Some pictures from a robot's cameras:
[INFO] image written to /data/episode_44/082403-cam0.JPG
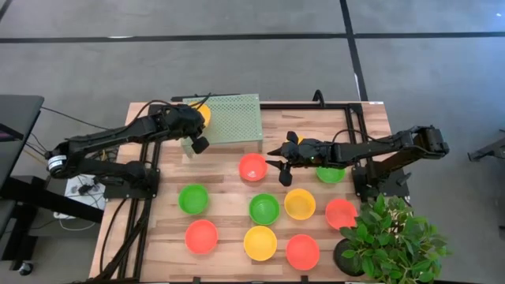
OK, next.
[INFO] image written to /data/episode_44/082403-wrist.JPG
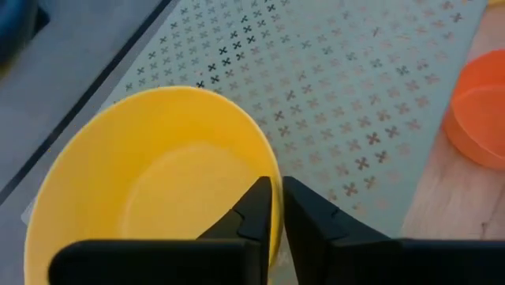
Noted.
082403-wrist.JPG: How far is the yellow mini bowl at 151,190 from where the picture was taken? Approx. 153 mm.
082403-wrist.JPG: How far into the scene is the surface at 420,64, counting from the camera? Approx. 153 mm.
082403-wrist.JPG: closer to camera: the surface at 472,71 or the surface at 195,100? The surface at 195,100.
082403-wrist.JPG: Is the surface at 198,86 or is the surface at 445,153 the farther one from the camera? The surface at 445,153.
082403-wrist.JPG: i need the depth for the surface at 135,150 Approx. 149 mm.
